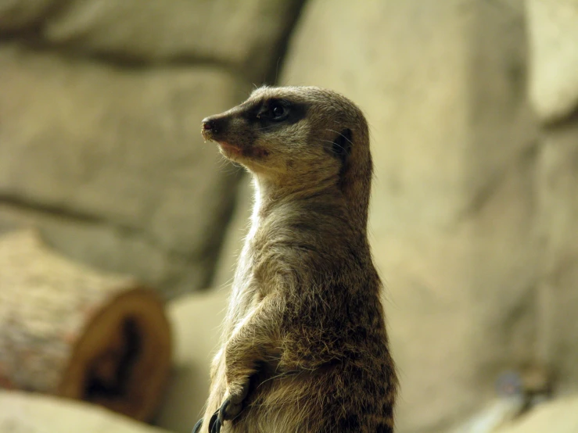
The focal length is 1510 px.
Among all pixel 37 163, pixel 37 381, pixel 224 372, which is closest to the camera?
pixel 224 372

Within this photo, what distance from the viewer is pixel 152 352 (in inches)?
424

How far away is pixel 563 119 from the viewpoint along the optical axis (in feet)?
31.0

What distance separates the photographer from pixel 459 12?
10.6 metres

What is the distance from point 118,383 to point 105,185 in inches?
95.7

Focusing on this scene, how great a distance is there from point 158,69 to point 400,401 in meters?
4.22

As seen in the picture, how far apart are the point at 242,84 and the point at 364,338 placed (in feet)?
28.7

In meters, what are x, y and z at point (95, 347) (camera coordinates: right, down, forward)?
(-1.28, 0.86, 9.98)

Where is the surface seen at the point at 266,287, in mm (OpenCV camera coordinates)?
(-61, 192, 4098)

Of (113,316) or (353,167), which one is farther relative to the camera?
(113,316)

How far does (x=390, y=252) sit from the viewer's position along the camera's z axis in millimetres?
10602

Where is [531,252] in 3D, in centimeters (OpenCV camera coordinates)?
(158, 23, 984)

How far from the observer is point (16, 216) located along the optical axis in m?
12.5

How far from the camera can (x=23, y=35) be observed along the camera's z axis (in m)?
12.9

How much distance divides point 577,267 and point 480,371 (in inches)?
37.4

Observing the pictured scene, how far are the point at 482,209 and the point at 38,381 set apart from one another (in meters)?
3.09

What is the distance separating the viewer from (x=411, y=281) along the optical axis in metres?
10.3

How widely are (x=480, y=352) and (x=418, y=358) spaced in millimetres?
488

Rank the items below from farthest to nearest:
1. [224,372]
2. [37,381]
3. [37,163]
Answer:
1. [37,163]
2. [37,381]
3. [224,372]

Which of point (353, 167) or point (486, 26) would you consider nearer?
point (353, 167)

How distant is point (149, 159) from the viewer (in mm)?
12719

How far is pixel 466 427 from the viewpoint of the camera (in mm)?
9492

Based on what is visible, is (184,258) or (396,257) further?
(184,258)
